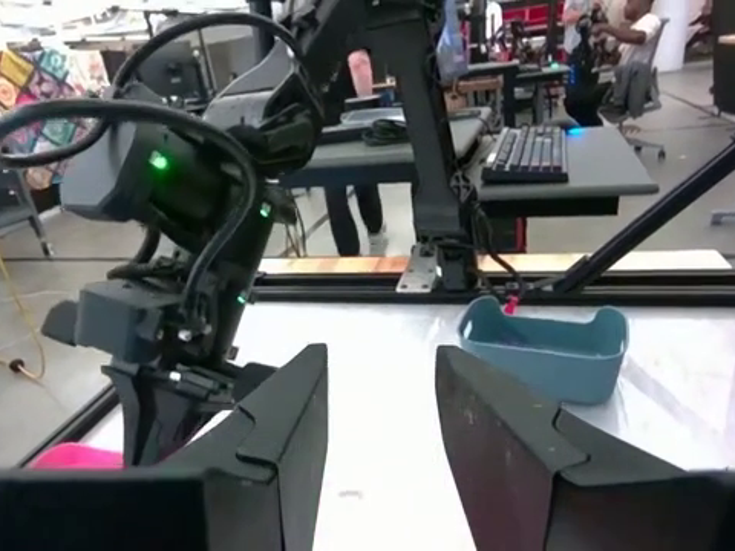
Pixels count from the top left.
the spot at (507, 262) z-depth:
77cm
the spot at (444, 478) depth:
41cm
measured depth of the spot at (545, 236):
223cm
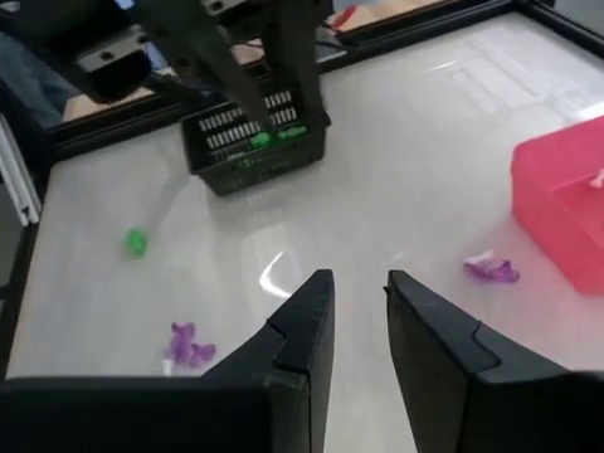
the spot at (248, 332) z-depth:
35cm
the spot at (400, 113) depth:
50cm
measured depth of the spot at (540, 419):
4cm
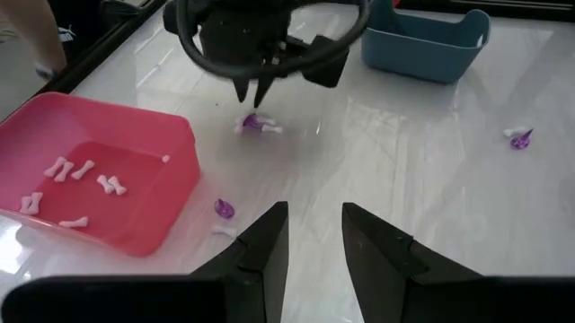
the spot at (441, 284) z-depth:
5cm
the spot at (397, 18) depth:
43cm
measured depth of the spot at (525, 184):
29cm
